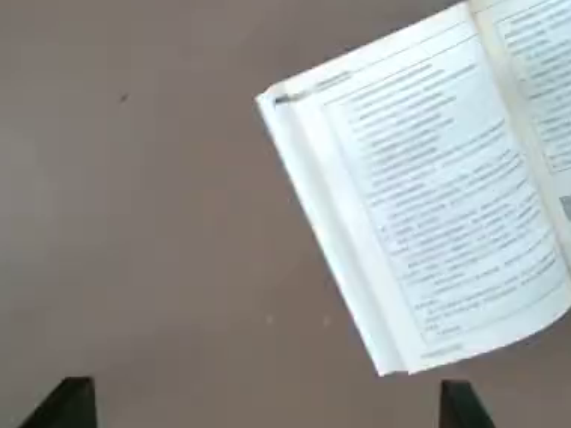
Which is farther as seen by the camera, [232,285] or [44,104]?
[232,285]

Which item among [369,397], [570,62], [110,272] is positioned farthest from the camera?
[369,397]

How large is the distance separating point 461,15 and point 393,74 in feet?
0.209

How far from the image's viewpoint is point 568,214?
1.409ft

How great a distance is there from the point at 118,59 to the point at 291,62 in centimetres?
12.0

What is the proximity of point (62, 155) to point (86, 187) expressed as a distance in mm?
28

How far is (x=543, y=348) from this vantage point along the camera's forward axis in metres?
0.471

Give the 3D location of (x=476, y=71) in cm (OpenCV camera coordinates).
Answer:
(13.0, -9.7, 39.1)

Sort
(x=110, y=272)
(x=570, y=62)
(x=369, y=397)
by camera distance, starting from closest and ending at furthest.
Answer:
(x=570, y=62) → (x=110, y=272) → (x=369, y=397)

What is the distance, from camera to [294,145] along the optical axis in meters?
0.417

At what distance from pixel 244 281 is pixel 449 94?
0.200 metres

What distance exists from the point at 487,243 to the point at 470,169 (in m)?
0.055

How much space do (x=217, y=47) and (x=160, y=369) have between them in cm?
24.5

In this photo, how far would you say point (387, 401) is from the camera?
1.546ft

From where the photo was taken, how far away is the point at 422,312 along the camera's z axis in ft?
1.406

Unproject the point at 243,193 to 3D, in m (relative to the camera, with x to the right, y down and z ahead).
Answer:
(-0.031, -0.015, 0.430)

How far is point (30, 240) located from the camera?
1.400 ft

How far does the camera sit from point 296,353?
458 mm

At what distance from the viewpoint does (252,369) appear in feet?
1.502

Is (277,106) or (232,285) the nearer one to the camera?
(277,106)

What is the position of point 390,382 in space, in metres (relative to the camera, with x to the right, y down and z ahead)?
(0.084, 0.134, 0.468)

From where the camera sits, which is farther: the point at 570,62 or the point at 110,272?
the point at 110,272

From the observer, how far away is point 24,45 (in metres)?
0.400
